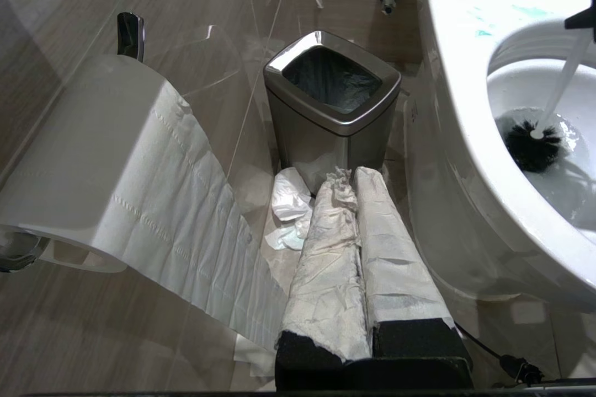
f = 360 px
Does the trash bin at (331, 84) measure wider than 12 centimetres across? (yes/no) yes
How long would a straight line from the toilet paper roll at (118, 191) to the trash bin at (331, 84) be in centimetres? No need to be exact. 64 centimetres
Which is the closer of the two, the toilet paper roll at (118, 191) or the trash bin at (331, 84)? the toilet paper roll
